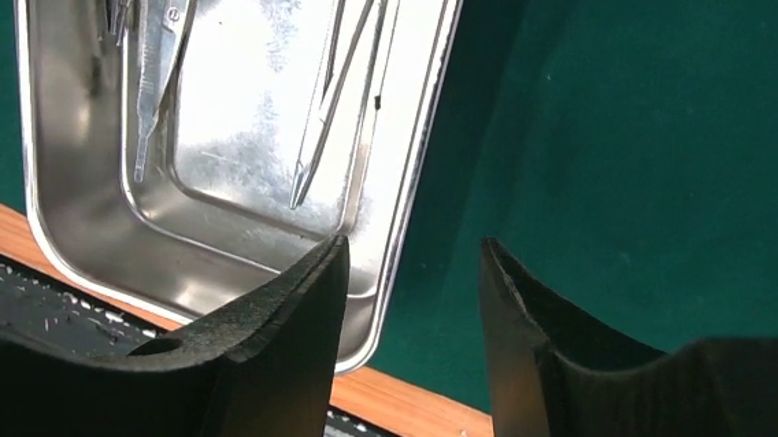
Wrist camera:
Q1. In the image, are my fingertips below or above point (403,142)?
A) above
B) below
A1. B

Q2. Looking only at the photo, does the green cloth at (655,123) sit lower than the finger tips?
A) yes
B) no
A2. B

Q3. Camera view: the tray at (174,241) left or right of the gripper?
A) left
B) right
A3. A

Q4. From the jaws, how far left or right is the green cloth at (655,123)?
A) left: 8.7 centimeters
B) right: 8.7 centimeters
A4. B

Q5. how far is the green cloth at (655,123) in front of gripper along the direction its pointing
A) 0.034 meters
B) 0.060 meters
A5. B

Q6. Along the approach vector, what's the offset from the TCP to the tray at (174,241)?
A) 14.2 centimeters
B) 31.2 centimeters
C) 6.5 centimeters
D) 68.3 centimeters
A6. C

